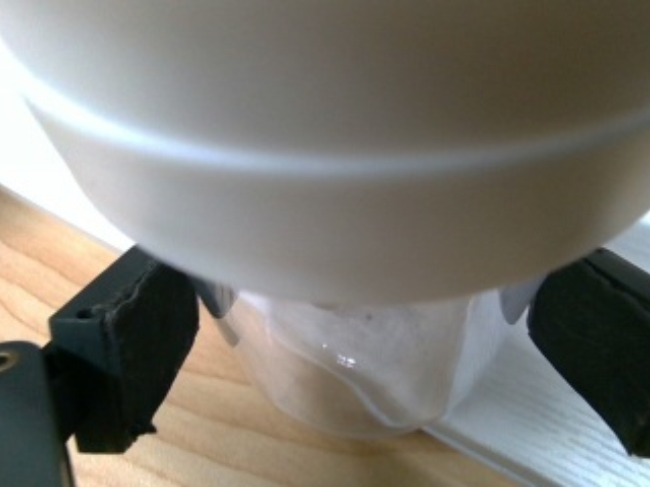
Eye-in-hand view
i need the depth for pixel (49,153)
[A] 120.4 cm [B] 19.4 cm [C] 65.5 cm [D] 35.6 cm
B

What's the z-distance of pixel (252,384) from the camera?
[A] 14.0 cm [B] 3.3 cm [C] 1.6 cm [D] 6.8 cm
A

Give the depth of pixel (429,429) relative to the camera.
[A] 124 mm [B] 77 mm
A

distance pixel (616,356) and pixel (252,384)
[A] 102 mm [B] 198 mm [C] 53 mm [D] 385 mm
A

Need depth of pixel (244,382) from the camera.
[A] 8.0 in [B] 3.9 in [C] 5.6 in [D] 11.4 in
C

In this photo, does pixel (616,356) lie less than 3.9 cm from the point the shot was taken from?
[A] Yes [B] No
B

